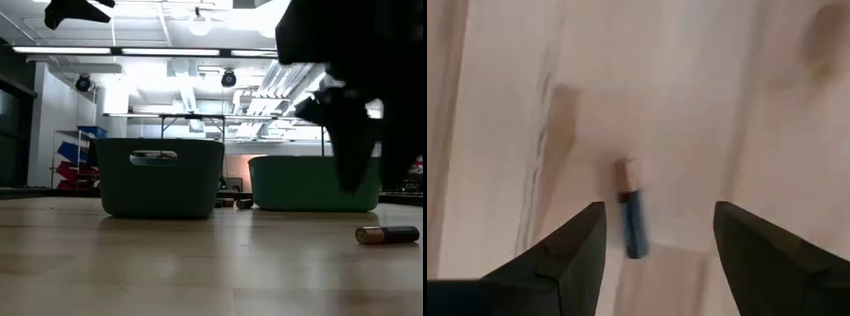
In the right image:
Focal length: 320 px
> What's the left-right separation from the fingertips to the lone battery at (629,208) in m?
Left by 0.013 meters
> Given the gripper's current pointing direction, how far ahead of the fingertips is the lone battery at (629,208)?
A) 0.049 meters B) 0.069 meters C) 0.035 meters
C) 0.035 meters
